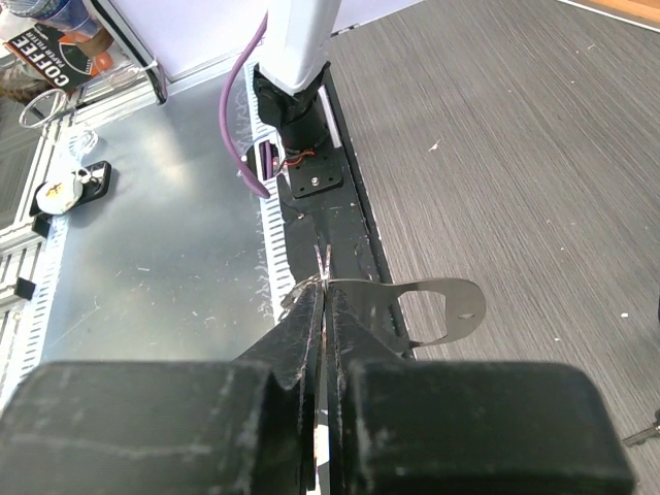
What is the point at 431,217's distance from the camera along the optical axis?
46.5cm

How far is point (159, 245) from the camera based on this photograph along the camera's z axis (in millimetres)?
568

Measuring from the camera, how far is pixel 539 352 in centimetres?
36.3

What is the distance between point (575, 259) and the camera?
392 millimetres

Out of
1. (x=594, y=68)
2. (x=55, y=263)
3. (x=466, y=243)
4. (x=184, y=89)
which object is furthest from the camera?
(x=184, y=89)

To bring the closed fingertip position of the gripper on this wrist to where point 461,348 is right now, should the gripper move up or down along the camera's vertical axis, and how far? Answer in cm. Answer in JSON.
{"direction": "down", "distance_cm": 7.9}

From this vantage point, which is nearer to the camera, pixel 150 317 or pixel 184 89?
pixel 150 317

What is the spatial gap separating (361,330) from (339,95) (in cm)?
57.9

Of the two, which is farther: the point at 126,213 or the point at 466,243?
the point at 126,213

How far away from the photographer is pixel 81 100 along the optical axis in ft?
2.845

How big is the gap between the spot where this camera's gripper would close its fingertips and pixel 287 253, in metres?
0.352

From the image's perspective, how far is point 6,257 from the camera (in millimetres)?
663

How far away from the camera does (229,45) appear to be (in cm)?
75.6

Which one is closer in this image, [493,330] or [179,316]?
[493,330]

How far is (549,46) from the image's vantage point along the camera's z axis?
1.763 ft

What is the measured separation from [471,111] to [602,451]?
0.553 metres

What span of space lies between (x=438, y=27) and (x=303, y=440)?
701mm

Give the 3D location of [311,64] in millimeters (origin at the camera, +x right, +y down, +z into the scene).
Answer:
(-20, -186, 409)

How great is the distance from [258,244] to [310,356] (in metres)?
0.444

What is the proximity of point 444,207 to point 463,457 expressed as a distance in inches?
17.93

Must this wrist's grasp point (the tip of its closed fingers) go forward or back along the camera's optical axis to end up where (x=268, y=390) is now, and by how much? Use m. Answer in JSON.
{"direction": "back", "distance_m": 0.108}

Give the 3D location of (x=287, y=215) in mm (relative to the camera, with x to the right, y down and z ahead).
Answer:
(-58, -42, 527)

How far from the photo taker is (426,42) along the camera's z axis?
61.9 cm

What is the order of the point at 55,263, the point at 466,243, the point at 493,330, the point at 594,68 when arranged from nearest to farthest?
the point at 493,330 < the point at 466,243 < the point at 594,68 < the point at 55,263

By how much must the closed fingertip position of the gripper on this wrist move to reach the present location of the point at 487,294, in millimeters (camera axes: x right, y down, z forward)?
(158, 29, 252)

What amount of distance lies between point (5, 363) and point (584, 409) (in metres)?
0.708

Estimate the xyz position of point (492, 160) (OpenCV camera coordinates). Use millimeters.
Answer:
(190, -103, 476)
